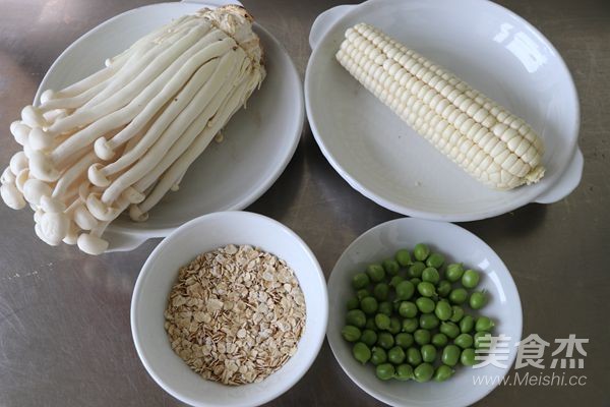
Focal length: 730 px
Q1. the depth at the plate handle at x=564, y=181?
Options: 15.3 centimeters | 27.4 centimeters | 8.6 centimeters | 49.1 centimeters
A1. 49.1 centimeters

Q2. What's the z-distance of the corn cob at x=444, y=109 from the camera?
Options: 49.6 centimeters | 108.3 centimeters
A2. 49.6 centimeters

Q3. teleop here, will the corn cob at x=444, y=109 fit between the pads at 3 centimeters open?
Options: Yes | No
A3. No

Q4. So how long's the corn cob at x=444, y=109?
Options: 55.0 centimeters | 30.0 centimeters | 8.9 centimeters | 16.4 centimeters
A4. 16.4 centimeters

